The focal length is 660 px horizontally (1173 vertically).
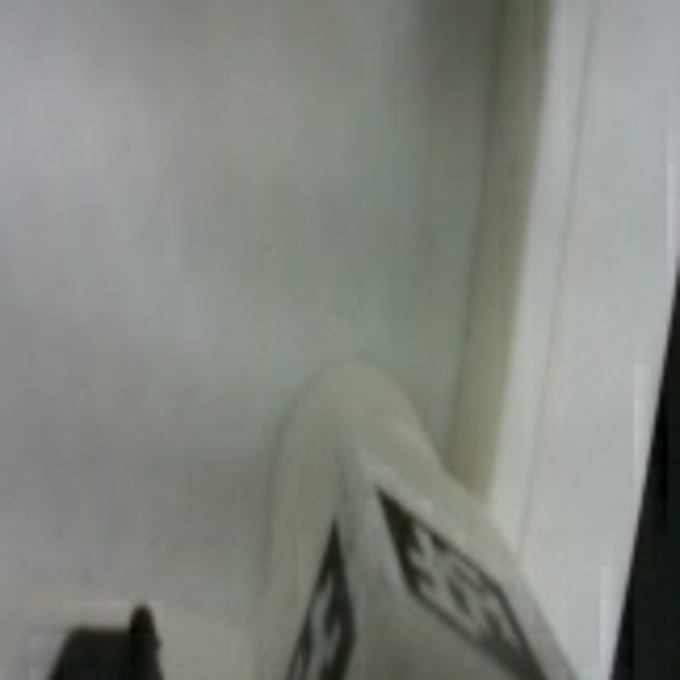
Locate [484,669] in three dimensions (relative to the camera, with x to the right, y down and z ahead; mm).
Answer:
(15, 19, 68)

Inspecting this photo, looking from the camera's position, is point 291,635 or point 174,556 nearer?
point 291,635

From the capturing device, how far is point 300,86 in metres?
0.127

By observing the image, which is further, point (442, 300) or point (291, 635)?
point (442, 300)

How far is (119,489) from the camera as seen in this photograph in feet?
0.435

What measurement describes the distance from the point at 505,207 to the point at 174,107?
62 millimetres

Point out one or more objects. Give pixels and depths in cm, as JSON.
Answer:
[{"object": "white slab", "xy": [190, 241], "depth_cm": 12.8}]

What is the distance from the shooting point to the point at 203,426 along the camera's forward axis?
13.3 cm

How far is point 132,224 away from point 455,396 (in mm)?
67

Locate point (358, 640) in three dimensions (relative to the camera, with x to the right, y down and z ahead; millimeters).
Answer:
(2, 17, 68)

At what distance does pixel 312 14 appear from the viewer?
126 millimetres

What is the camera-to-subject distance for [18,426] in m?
0.129

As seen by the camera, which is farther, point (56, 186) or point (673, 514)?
point (673, 514)

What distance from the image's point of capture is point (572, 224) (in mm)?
109

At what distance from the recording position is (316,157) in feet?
0.423

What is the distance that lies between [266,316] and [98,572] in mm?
44

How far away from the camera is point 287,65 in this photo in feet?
0.415

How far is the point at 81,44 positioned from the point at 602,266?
9.5 cm
